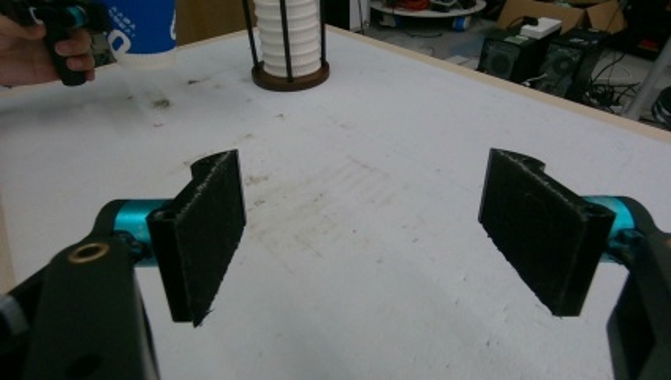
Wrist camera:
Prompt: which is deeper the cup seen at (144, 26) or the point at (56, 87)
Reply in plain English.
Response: Checking the cup seen at (144, 26) against the point at (56, 87), the farther from the camera turns out to be the point at (56, 87).

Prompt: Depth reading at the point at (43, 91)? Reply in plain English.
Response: Looking through the camera, the point at (43, 91) is about 461 millimeters away.

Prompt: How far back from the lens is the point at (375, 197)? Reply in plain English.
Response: The range from the camera to the point at (375, 197) is 284 millimeters.

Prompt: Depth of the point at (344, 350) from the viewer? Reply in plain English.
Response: The depth at the point at (344, 350) is 189 millimeters.

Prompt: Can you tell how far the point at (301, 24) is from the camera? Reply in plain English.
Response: From where the picture was taken, the point at (301, 24) is about 412 millimeters away.

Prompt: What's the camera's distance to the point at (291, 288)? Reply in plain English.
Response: The distance between the lens and the point at (291, 288) is 220 millimeters.

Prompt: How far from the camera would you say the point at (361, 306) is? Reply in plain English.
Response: Relative to the camera, the point at (361, 306) sits at a depth of 209 millimeters.

